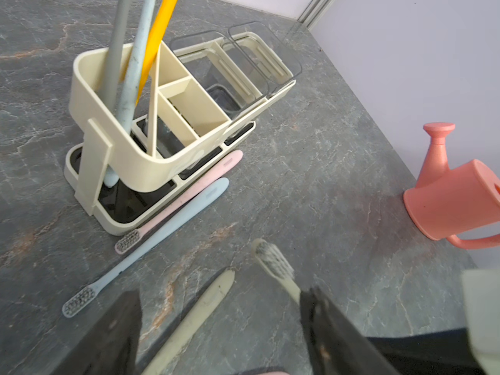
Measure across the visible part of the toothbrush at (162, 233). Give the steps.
True size ~ 18.1 cm
Opposite edges: (63, 314), (228, 180)
Apparent size = sqrt((228 - 63)**2 + (314 - 180)**2) = 213 px
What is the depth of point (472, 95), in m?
0.533
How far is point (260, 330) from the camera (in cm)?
23.7
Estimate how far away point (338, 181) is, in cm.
41.9
